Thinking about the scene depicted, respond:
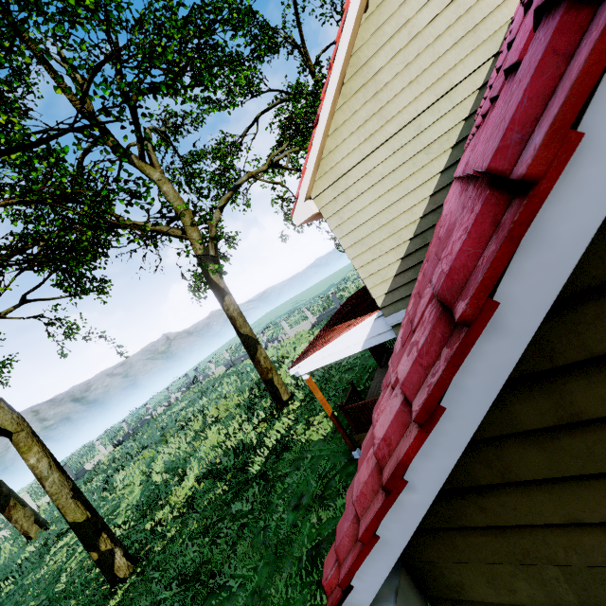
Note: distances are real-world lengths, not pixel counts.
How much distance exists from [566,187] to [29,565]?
82.7 feet

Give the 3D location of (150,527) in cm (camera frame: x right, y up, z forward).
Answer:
(-605, -889, 1198)

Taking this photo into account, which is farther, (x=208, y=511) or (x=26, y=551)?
(x=26, y=551)

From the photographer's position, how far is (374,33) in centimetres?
501

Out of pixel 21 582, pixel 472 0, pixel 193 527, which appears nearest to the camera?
pixel 472 0

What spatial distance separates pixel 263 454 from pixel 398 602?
35.5ft

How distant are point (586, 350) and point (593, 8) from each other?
3.28 feet

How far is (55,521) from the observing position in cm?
2006

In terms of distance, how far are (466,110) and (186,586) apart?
12183mm

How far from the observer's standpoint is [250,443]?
43.9ft

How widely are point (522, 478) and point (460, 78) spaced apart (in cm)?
570

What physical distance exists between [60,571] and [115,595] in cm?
650

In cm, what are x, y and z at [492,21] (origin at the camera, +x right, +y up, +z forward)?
(276, 409, 440)

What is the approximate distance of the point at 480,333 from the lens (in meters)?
0.93

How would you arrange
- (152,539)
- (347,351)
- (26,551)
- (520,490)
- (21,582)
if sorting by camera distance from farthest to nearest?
(26,551) > (21,582) > (152,539) > (347,351) > (520,490)

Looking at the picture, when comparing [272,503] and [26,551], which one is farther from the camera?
[26,551]

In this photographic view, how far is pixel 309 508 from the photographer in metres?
7.77

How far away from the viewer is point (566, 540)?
1.38 metres

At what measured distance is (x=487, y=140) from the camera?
0.97 m

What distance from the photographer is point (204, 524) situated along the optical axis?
981cm

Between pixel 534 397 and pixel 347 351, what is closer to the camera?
pixel 534 397

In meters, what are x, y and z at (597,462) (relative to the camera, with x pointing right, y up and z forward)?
(1.18, -0.64, 1.21)

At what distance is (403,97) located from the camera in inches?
203
